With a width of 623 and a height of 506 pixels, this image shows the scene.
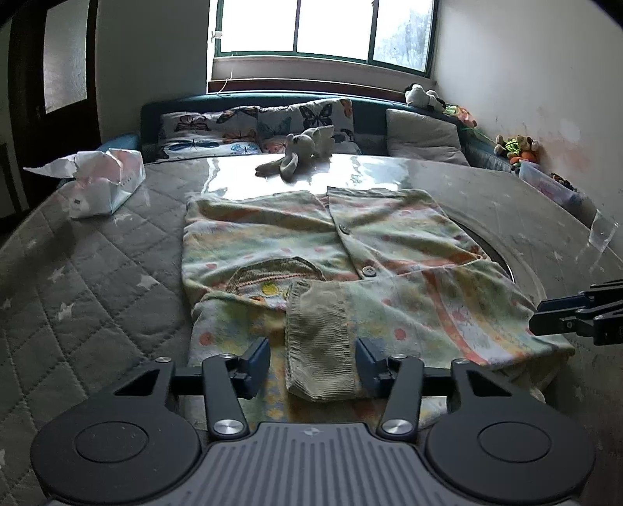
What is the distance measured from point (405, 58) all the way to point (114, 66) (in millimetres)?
2488

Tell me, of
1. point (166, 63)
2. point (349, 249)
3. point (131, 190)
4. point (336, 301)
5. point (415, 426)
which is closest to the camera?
point (415, 426)

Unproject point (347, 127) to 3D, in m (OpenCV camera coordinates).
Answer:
(0.213, -0.897, 1.610)

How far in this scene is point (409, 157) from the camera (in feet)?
5.364

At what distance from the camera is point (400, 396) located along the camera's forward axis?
7.5cm

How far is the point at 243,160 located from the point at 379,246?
12.86 inches

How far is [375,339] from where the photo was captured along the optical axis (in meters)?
0.166

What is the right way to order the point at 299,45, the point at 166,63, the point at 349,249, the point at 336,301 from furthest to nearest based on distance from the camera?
the point at 299,45 > the point at 166,63 > the point at 349,249 > the point at 336,301

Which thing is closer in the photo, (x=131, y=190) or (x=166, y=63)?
(x=131, y=190)

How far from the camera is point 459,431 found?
0.175ft

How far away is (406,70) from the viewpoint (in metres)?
2.174

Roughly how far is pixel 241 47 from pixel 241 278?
2.535 meters

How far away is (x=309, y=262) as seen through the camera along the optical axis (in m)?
0.251

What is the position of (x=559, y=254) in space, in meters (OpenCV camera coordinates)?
(0.392, -0.030, 0.333)

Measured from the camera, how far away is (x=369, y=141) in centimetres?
171.3

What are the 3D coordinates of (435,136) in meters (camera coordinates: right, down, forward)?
(0.837, -0.939, 1.684)

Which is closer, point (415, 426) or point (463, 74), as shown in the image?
point (415, 426)

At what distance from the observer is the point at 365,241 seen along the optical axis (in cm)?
29.4

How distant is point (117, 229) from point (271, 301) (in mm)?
230

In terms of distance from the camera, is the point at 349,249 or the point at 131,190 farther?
the point at 131,190

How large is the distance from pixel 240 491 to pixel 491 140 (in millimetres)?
2373

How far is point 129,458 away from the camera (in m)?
0.041

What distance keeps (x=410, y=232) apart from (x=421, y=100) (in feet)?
6.436
